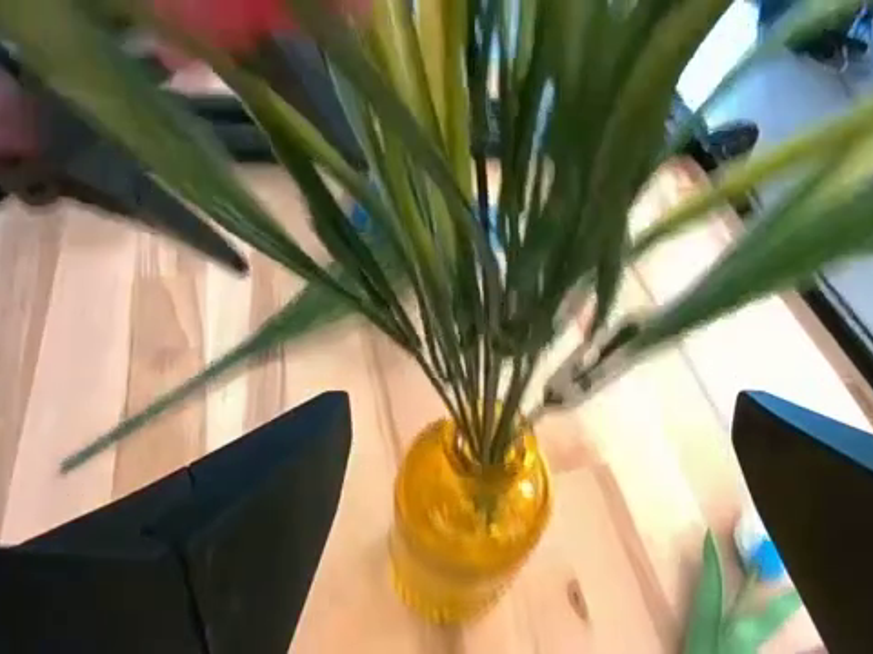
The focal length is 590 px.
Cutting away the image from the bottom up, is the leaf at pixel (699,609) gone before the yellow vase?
yes

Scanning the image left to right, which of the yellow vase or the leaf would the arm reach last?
the leaf

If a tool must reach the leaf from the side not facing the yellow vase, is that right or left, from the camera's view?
right

